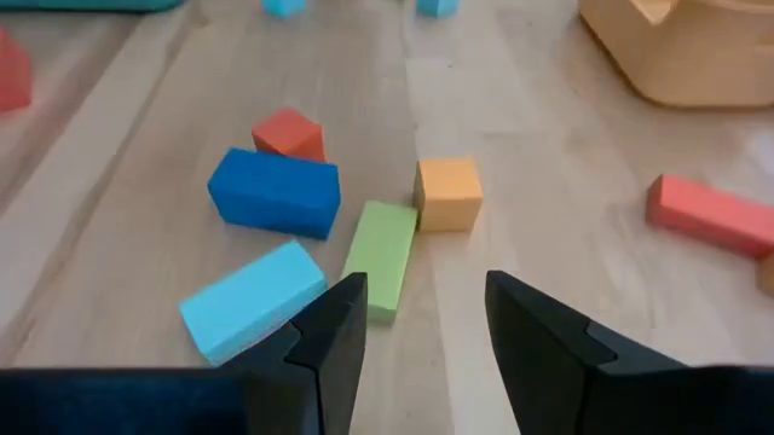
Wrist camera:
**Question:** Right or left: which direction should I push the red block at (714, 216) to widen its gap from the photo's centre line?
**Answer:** Right

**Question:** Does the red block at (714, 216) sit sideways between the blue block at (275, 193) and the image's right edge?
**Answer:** Yes

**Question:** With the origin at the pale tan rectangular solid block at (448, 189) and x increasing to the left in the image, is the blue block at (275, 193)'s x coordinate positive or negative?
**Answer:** Positive

